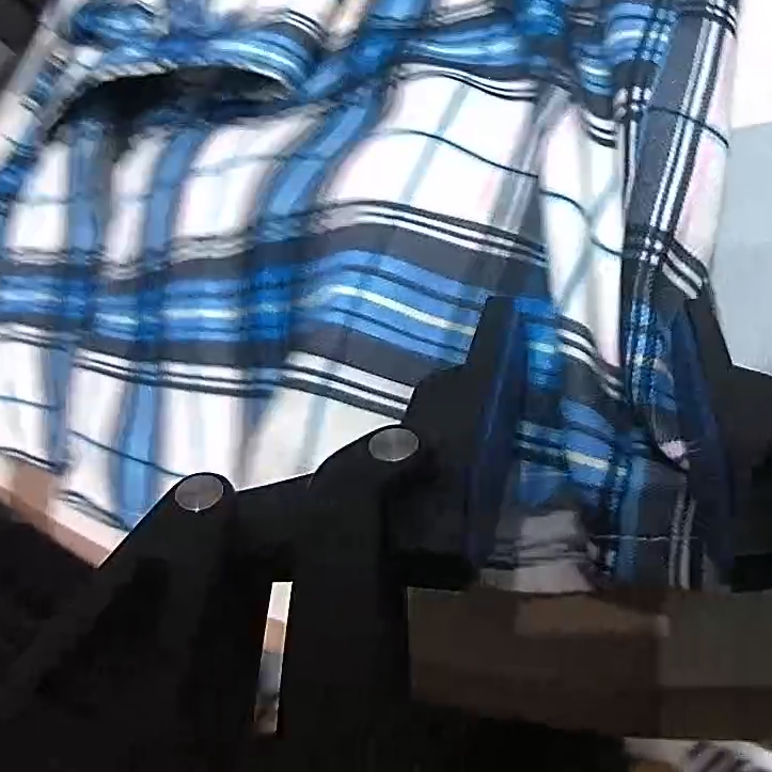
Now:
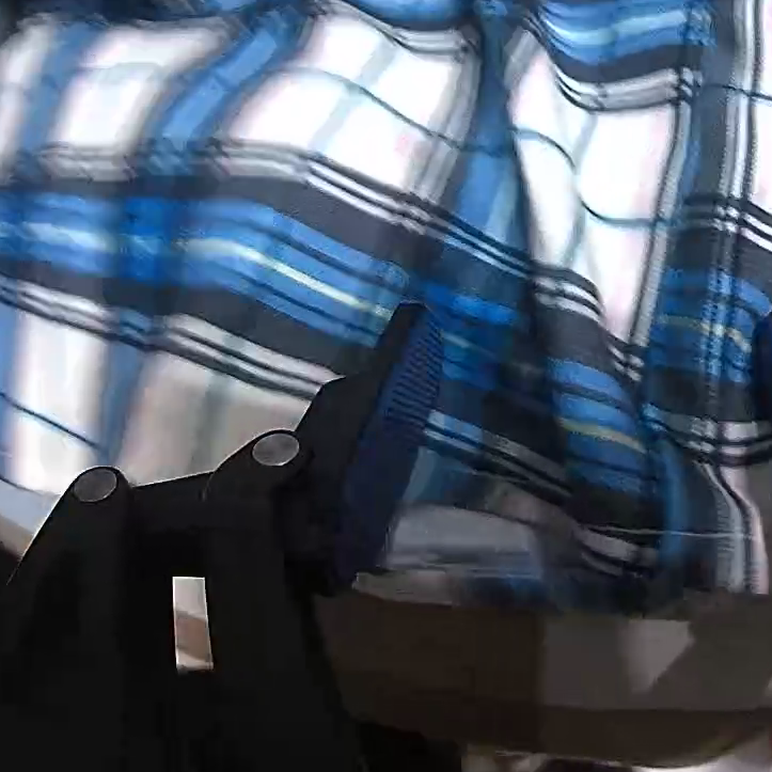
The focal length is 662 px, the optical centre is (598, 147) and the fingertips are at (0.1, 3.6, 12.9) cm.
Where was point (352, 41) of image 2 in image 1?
[430, 98]
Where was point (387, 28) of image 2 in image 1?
[465, 77]
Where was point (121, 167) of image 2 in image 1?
[236, 243]
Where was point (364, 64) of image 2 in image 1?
[443, 117]
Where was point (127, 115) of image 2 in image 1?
[238, 201]
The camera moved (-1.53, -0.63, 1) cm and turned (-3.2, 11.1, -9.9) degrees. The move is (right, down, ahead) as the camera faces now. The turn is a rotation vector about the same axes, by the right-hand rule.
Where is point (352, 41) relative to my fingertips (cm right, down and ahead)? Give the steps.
Same point in image 1: (430, 98)
Lens distortion: too large to triangulate
Depth by eye ≈ 15.7 cm
Right of the camera ≈ -6.2 cm
Down from the camera ≈ -2.7 cm
From the fingertips = (right, down, depth) − fingertips = (-6.2, -2.7, 15.7) − (0.1, 3.6, 12.9) = (-6.3, -6.3, 2.8) cm
Would closing now pinch that exact spot? no
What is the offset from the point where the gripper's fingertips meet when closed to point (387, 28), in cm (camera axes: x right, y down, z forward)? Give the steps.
Same point in image 1: (465, 77)
Lens distortion: too large to triangulate
Depth by eye ≈ 16.3 cm
Right of the camera ≈ -5.5 cm
Down from the camera ≈ -3.1 cm
From the fingertips = (right, down, depth) − fingertips = (-5.5, -3.1, 16.3) − (0.1, 3.6, 12.9) = (-5.6, -6.7, 3.4) cm
Would closing now pinch that exact spot? no
